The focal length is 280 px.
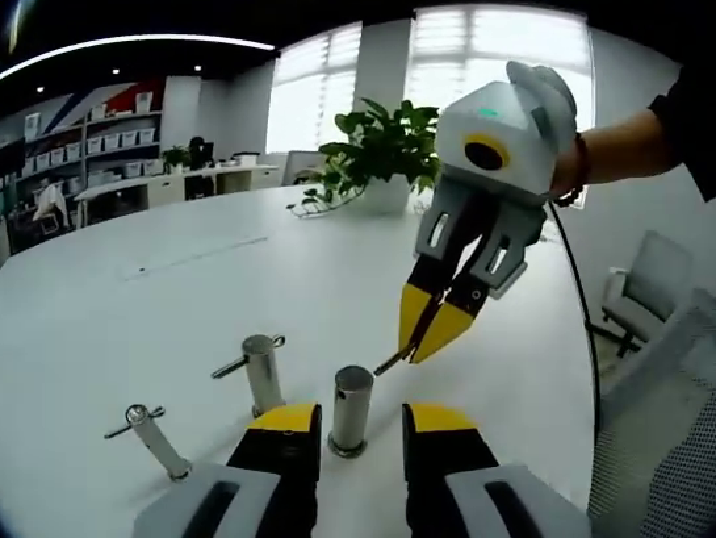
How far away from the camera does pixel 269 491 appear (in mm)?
47

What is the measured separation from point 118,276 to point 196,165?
134.24 inches

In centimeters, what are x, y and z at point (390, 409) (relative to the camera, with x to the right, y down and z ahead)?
(2.5, 10.4, 18.8)

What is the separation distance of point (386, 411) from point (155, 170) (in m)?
4.64

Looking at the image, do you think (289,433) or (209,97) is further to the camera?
(209,97)

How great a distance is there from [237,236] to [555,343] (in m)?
0.57

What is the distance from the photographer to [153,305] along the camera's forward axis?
270mm

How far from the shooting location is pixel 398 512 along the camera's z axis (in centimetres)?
11.1

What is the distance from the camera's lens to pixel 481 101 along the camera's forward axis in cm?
11.3

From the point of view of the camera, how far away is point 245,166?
312.8 centimetres

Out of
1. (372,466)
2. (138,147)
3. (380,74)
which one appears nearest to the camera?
(372,466)

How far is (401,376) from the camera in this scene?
0.22 m

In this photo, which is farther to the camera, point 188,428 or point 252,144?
point 252,144

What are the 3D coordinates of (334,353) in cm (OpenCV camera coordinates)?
(-2.1, 7.6, 24.2)

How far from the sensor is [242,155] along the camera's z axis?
11.199 feet

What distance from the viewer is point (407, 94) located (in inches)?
90.95

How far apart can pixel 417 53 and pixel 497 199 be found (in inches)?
114.72
